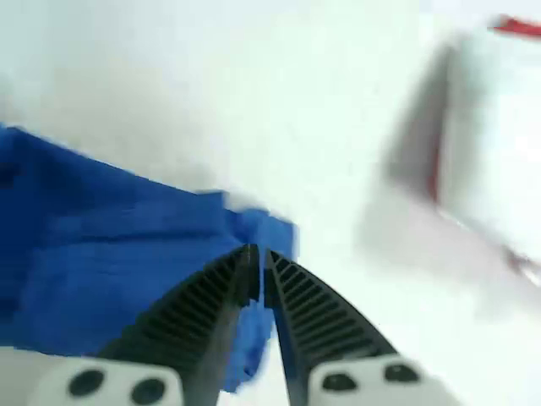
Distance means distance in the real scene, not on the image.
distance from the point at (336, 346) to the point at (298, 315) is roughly 1.4 centimeters
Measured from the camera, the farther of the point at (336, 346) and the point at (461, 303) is the point at (461, 303).
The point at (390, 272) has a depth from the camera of 23.2 centimeters.
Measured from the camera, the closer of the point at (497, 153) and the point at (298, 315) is the point at (298, 315).
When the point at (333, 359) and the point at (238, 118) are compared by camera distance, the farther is the point at (238, 118).
